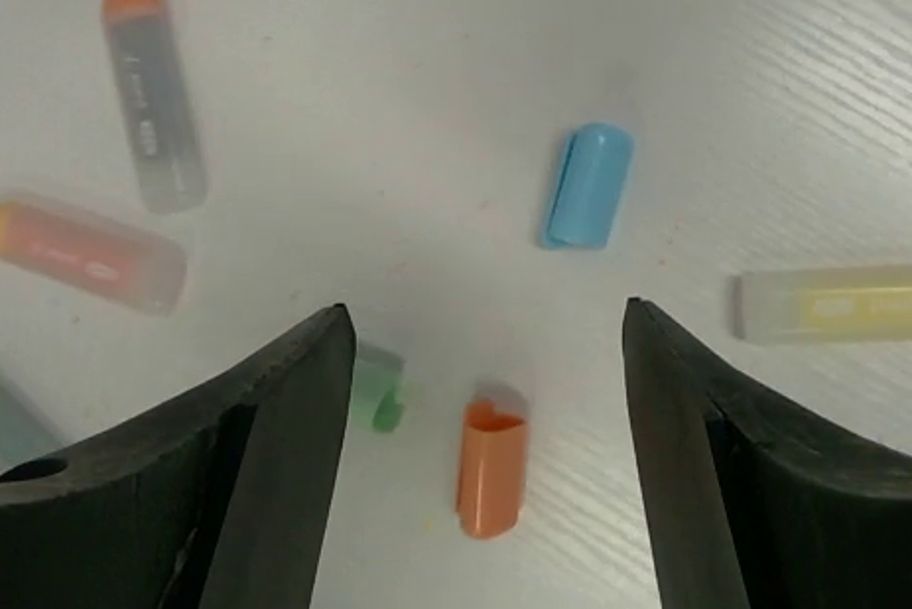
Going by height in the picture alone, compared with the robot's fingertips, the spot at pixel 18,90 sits higher.
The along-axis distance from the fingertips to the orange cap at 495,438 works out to 3 cm.
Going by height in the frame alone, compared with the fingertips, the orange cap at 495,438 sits lower.
